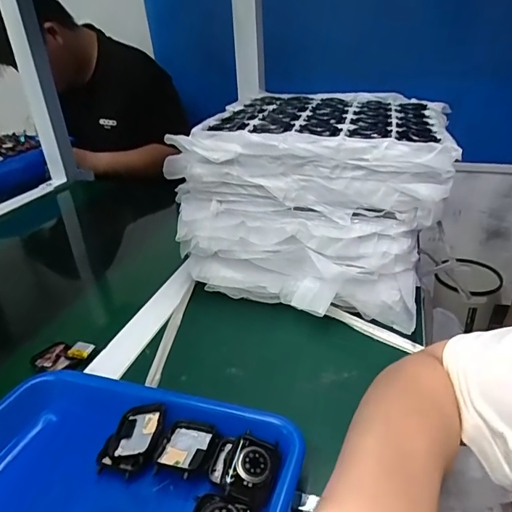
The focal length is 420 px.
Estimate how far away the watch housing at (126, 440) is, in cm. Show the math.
Endpoints: (162, 405), (98, 472)
Actual size ≈ 7.0 cm
Size in the image = √((162 − 98)² + (472 − 405)²) = 93 px
Distance from the camera = focal length × actual size ÷ size in the image = 420 × 7.0 ÷ 93 = 31.6 cm
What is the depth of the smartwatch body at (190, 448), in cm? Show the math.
Endpoints: (211, 426), (184, 475)
Actual size ≈ 4.2 cm
Size in the image = √((211 − 184)² + (475 − 426)²) = 56 px
Distance from the camera = focal length × actual size ÷ size in the image = 420 × 4.2 ÷ 56 = 31.5 cm
